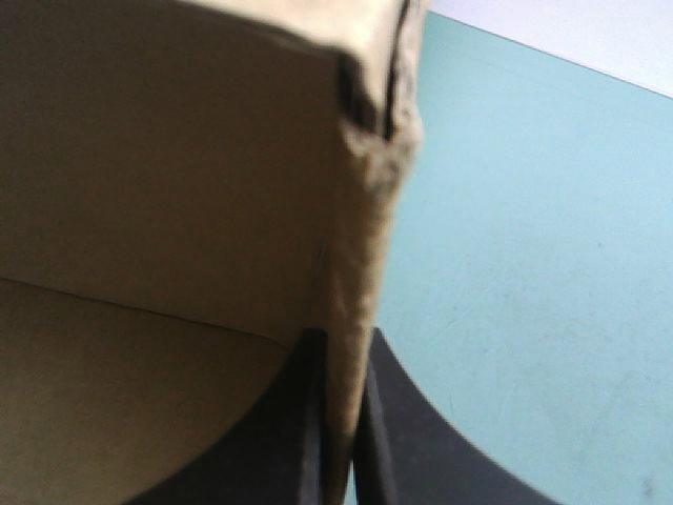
Can you tell if pixel (317, 397) is closer to the camera than pixel (440, 341)?
A. Yes
B. No
-> A.
Can you tell if pixel (641, 92) is closer to the camera than pixel (453, 243)?
A. Yes
B. No
-> B.
Which is at a greater distance from the camera, pixel (599, 270) or pixel (442, 391)?
A. pixel (442, 391)
B. pixel (599, 270)
-> B.
distance camera pixel (534, 83)
A. 44 cm
B. 83 cm
C. 24 cm
D. 13 cm
-> A.
What is the direct line distance between pixel (599, 270) and pixel (317, 397)?
A. 29 cm
B. 43 cm
-> A.
Can you estimate how far pixel (442, 391) is from pixel (453, 243)?
A. 6 cm
B. 10 cm
-> B.
Can you estimate how far pixel (440, 341) is from pixel (641, 92)?
A. 34 cm
B. 48 cm
-> A.
